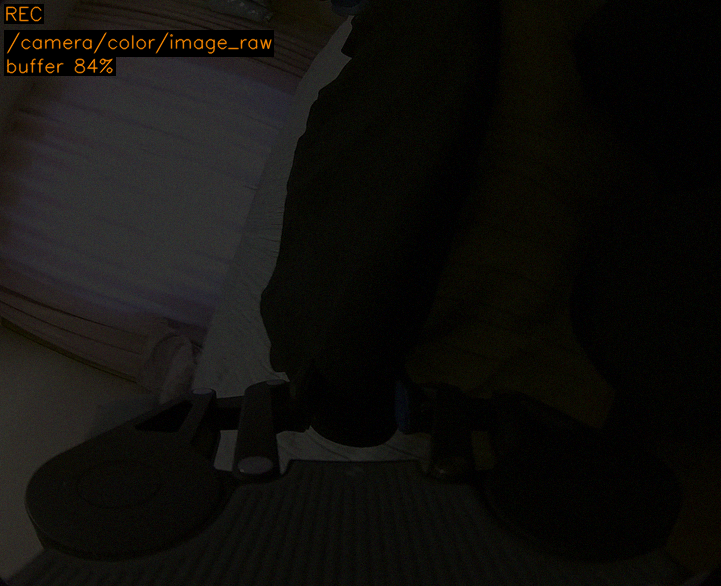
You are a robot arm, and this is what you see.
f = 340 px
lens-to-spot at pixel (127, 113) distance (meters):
1.46
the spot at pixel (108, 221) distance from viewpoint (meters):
1.55
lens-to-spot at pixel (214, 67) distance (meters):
1.60
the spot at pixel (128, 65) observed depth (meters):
1.37
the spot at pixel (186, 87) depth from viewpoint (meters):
1.56
